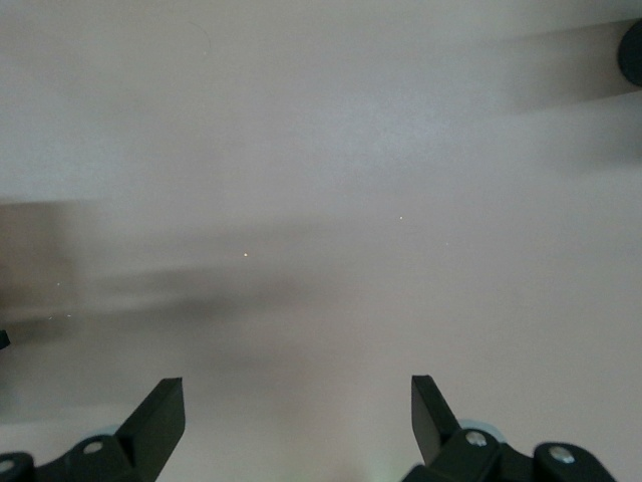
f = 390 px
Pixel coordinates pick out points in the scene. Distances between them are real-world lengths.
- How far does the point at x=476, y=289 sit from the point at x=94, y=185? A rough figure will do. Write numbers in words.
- sixty-one centimetres
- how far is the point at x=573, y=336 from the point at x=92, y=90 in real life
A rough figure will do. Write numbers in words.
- eighty-three centimetres
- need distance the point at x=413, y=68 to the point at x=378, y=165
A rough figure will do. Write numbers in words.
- fourteen centimetres
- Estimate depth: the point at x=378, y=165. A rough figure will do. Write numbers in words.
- fifty-eight centimetres
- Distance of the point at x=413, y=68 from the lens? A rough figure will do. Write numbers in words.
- fifty-five centimetres
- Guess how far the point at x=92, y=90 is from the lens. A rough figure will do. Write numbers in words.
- fifty-seven centimetres
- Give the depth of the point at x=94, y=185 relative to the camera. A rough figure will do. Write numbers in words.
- fifty-nine centimetres
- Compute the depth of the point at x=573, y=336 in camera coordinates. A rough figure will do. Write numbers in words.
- sixty-one centimetres
